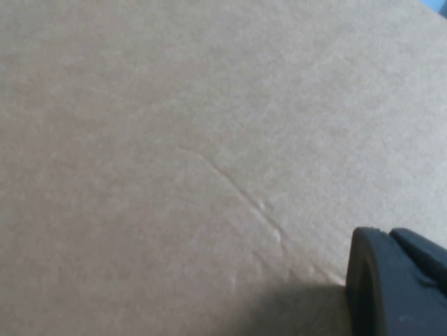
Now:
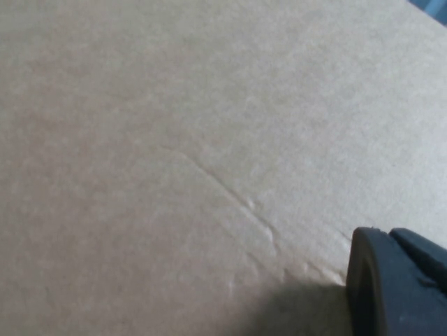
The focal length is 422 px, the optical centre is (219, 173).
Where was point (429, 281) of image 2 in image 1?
on the gripper
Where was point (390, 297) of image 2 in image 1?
on the gripper
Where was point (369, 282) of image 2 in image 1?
on the gripper
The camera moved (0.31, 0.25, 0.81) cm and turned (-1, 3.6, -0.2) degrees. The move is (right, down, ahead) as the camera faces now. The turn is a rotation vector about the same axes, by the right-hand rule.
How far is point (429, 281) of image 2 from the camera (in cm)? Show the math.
Match in image 1: it moves with the camera, so can't triangulate
Depth by eye: about 8.8 cm
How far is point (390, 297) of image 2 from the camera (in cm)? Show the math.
Match in image 1: it moves with the camera, so can't triangulate
Depth by eye: about 8.0 cm
